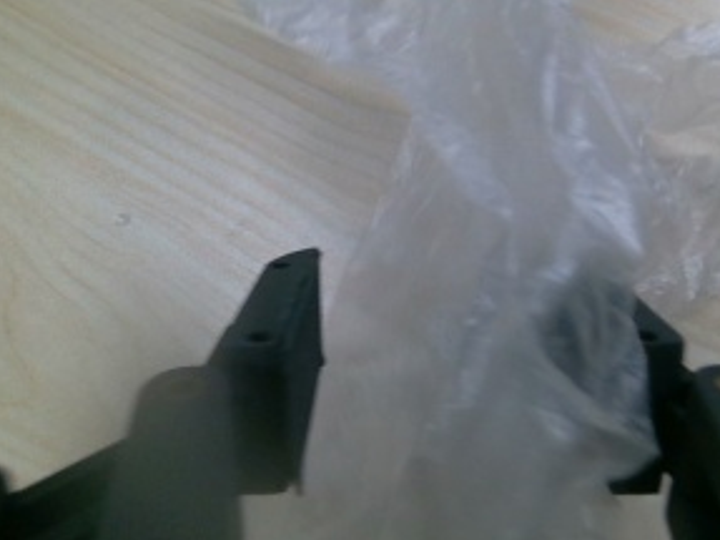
The photo places the point at (81, 450) at a depth of 125 mm.
In terms of distance to the camera, between the point at (678, 398) and the point at (312, 470) the larger belongs to the point at (312, 470).
The distance from the point at (63, 257) to the point at (678, 398) is 140 mm.
The point at (613, 116) lies at roughly 133 mm from the camera.
The depth of the point at (63, 257) is 143 mm.
The scene depth at the point at (79, 365) is 132 mm.
Along the camera's viewing axis, the point at (645, 224) is 118 mm out.
